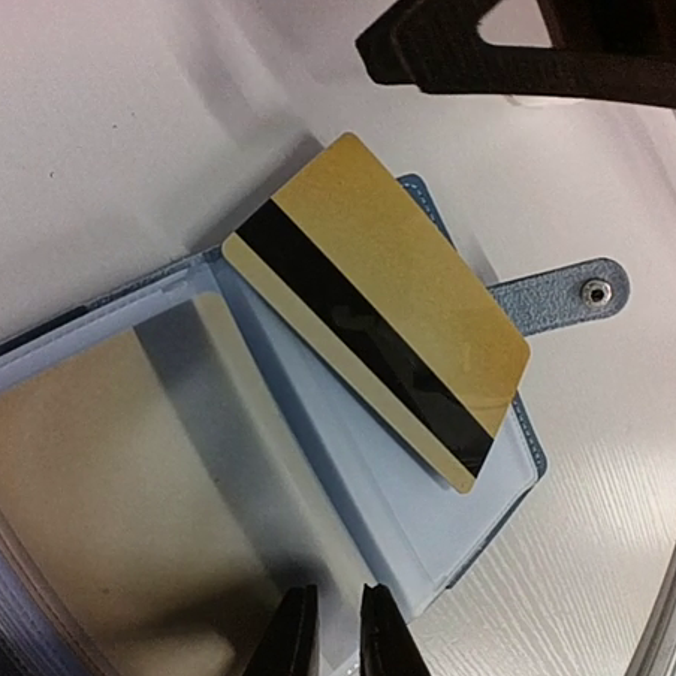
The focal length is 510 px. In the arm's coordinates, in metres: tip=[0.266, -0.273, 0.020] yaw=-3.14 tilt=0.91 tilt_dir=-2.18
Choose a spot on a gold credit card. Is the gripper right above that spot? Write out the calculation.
Gold credit card: at (343, 254)
Going straight down, the gripper lands at: (322, 607)
Error right in the image ≈ 0.003 m
Error up in the image ≈ 0.078 m
Image right, in the arm's axes = (cos(yaw), sin(yaw)) = (cos(-3.14), sin(-3.14)) = (-1.000, -0.002)
Image up, in the arm's axes = (-sin(yaw), cos(yaw)) = (0.002, -1.000)
Move = error right · image right + error up · image up = 0.003 · (-1.000, -0.002) + 0.078 · (0.002, -1.000) = (-0.003, -0.078) m
Goal = tip + move = (0.266, -0.273) + (-0.003, -0.078) = (0.263, -0.351) m
Length of the move = √((-0.003)² + (-0.078)²) = 0.078 m
Lined up (within 0.02 m)? 0.078 ≥ 0.02, so no
